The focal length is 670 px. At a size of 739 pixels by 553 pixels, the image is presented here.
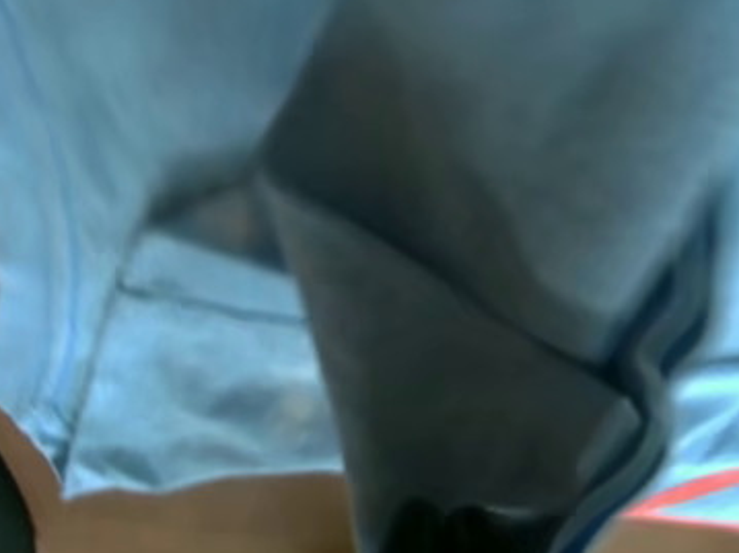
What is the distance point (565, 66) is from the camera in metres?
0.13

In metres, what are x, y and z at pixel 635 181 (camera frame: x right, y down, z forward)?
(0.058, -0.021, 0.141)

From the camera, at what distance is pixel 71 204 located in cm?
17.4

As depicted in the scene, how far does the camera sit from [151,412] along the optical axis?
0.23 meters

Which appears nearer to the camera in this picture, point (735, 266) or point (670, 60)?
point (670, 60)

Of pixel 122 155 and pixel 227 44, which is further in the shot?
pixel 122 155

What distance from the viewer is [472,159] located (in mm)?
146

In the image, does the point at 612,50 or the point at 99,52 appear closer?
the point at 612,50

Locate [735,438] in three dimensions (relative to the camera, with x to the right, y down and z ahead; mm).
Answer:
(119, 53, 202)

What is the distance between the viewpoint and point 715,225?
0.480 feet

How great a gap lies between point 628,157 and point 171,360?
14.4 centimetres

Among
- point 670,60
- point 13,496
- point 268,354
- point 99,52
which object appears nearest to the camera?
point 670,60

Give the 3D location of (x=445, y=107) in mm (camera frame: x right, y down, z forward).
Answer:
(16, -35, 138)

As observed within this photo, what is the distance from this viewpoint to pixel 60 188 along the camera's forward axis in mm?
171

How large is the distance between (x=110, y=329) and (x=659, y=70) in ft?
0.54

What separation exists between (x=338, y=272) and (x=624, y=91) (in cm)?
7.6

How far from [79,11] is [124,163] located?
36 mm

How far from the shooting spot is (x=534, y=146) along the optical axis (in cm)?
14.1

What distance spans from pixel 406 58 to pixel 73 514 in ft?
0.95

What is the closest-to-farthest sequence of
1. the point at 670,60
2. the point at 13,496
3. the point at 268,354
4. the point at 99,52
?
the point at 670,60, the point at 99,52, the point at 268,354, the point at 13,496

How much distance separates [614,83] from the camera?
0.418ft

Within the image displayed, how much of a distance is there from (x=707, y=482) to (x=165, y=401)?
0.618ft

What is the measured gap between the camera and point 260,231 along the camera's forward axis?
6.72 inches
